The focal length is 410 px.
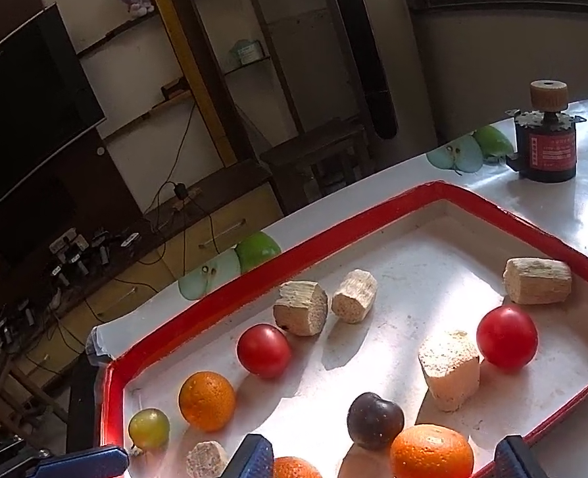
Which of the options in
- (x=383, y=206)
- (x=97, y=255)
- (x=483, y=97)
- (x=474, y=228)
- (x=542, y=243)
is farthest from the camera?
(x=97, y=255)

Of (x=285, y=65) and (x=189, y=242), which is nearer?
(x=189, y=242)

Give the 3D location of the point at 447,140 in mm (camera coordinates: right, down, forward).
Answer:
(822, -583, 2124)

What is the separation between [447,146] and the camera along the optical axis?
1.252 ft

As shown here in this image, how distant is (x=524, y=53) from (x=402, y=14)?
24.14 inches

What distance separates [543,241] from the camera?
0.713 ft

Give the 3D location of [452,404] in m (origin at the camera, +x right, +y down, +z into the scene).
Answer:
(0.075, 0.078, 0.170)

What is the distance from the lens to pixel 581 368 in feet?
0.529

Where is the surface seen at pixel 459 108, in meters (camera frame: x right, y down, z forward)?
(0.801, -0.713, 1.904)

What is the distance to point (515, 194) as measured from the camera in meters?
0.316

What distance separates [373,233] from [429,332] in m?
0.108

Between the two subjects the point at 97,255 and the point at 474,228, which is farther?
the point at 97,255

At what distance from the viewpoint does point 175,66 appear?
186.3cm

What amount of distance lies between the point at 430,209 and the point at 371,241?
0.186ft

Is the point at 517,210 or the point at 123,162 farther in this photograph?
the point at 123,162

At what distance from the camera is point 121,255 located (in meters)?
1.785

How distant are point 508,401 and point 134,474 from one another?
230 millimetres

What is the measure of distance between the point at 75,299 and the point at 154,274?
0.401 m

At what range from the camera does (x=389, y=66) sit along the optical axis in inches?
70.10

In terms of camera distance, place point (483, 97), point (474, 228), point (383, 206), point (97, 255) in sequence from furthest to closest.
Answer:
point (97, 255)
point (483, 97)
point (383, 206)
point (474, 228)

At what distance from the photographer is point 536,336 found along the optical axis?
6.60 inches

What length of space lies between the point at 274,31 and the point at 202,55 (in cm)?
35.3

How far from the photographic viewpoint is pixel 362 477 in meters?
0.164
